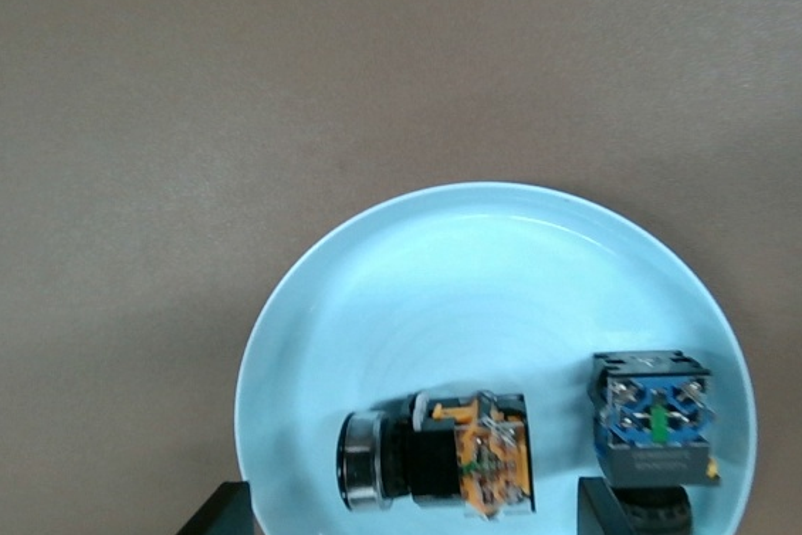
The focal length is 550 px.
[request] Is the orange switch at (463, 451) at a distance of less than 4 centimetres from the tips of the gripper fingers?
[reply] Yes.
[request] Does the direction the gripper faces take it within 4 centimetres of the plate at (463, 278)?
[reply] No.
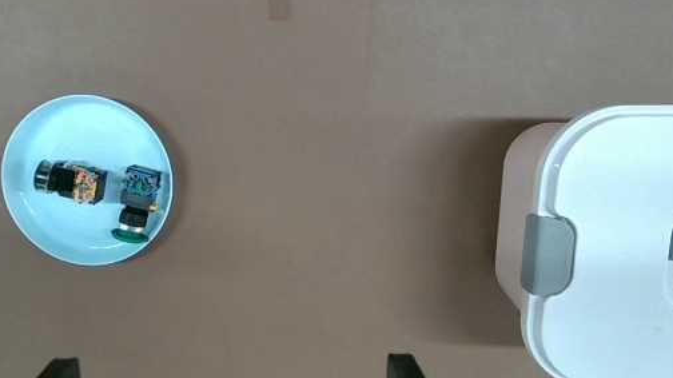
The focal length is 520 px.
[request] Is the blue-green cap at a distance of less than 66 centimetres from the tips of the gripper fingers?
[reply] Yes.
